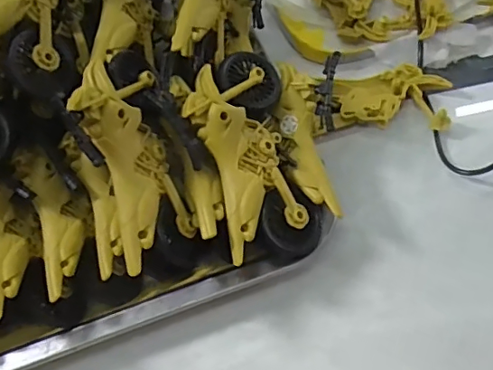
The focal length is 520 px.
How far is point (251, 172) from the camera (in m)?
0.275
